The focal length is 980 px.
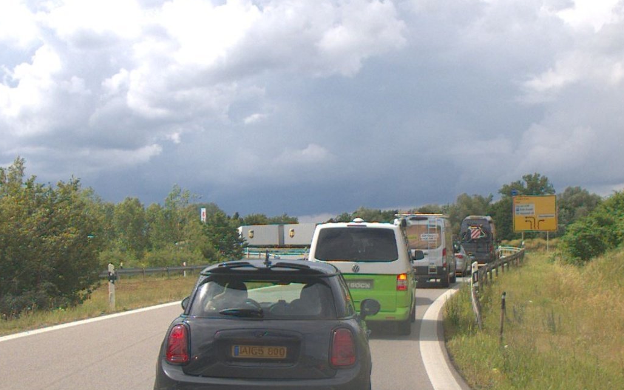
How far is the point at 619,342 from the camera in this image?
1582cm

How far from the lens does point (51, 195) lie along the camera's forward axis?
33.2 meters

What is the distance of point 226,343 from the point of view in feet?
23.6

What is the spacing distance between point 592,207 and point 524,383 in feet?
226

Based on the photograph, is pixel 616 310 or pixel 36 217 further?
pixel 36 217

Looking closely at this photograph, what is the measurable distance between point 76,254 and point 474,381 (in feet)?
70.8

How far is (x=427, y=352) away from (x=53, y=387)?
20.8 ft

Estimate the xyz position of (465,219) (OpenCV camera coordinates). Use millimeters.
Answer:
(8828, 1377, 56685)

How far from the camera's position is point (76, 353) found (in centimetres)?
1419

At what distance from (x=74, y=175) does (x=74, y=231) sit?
312 cm

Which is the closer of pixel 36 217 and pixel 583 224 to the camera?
pixel 36 217

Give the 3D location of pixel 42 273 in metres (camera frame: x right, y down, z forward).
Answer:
(-8.42, 2.34, 30.25)

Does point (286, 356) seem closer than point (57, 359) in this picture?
Yes

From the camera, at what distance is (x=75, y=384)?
35.8 feet

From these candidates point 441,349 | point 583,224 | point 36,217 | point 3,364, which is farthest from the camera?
point 583,224

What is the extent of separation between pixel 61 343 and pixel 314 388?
9.32m

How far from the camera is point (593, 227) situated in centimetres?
6971

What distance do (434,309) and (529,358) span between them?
11.6 meters

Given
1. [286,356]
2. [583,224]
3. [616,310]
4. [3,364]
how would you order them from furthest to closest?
[583,224] → [616,310] → [3,364] → [286,356]

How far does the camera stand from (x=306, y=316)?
7203 mm

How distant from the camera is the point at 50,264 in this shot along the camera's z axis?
1199 inches

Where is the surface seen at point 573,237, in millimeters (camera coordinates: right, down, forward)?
(18561, 2886, 70529)

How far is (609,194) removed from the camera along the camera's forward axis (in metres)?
74.9
